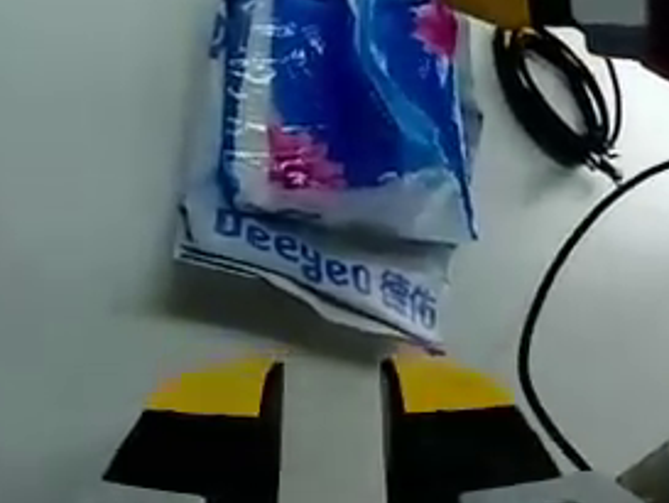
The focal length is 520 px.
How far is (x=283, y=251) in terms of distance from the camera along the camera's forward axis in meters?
0.160

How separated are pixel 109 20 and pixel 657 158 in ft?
1.352

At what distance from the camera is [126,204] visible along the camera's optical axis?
0.159 m

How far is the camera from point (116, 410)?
0.461 feet

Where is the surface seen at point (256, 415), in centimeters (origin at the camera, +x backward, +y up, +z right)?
(-9.3, -3.1, -1.4)

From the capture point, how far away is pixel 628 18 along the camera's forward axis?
0.160 m

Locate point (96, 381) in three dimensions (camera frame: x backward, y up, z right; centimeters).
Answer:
(-14.0, -4.2, -6.9)

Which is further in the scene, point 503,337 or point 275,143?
point 503,337

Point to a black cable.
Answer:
(557, 94)

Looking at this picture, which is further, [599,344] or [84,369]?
[599,344]

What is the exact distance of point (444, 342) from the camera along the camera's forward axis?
0.205 meters

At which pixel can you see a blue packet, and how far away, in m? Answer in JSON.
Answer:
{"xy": [332, 116], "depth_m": 0.181}

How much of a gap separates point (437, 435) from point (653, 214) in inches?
12.92

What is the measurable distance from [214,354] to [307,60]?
0.364 feet

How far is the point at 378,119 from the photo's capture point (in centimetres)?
18.2

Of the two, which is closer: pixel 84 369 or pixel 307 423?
pixel 84 369

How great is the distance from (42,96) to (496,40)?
258mm

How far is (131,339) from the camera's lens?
14.9cm

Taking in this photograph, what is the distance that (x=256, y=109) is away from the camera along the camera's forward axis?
171 mm
